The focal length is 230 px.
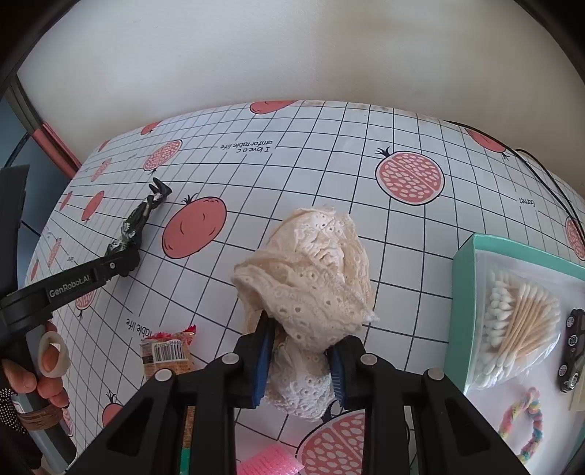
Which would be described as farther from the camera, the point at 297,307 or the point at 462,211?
the point at 462,211

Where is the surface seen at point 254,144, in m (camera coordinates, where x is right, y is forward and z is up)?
(-0.047, 0.221, 0.125)

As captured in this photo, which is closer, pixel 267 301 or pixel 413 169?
pixel 267 301

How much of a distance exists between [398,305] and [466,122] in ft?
1.06

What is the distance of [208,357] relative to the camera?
0.14m

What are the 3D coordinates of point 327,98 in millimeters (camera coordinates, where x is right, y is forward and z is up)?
(50, 296, 259)

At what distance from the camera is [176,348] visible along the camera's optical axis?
0.379 feet

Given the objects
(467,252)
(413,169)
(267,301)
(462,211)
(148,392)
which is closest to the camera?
(148,392)

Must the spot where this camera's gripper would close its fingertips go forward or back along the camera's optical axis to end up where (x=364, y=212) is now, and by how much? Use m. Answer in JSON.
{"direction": "forward", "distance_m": 0.032}

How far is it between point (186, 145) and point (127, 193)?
0.11m

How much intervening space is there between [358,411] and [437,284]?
0.312 feet

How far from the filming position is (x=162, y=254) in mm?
180

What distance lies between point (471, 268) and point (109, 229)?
0.37m

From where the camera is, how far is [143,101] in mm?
358

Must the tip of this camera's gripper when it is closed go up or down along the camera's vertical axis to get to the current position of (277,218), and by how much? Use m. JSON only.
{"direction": "up", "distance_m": 0.068}

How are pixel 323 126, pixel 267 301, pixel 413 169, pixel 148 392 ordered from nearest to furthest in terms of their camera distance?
pixel 148 392
pixel 267 301
pixel 413 169
pixel 323 126

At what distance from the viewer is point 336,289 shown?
8.3cm

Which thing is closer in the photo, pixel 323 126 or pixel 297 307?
pixel 297 307

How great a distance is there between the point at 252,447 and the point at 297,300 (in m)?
0.11

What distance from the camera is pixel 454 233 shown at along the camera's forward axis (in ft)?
0.46

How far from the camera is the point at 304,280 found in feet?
0.28

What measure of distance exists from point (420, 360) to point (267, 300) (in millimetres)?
101

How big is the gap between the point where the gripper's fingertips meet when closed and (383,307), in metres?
0.05

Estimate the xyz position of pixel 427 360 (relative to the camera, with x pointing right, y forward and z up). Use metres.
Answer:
(0.080, 0.110, -0.062)

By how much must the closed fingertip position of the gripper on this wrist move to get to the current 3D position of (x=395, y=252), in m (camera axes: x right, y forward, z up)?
(0.066, 0.014, 0.041)

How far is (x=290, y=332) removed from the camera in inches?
3.36

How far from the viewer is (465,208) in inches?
5.77
